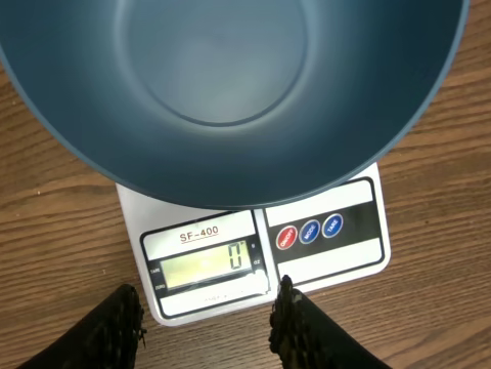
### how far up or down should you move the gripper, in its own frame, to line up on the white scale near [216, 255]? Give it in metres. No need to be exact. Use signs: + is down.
0.05

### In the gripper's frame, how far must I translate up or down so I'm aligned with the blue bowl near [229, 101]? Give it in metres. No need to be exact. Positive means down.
-0.03

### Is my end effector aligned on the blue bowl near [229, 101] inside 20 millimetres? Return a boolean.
false

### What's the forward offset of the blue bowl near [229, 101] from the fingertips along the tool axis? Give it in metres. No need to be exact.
0.11

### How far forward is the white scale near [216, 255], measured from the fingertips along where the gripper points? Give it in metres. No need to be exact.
0.09

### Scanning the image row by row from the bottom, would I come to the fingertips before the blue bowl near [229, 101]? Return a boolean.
true

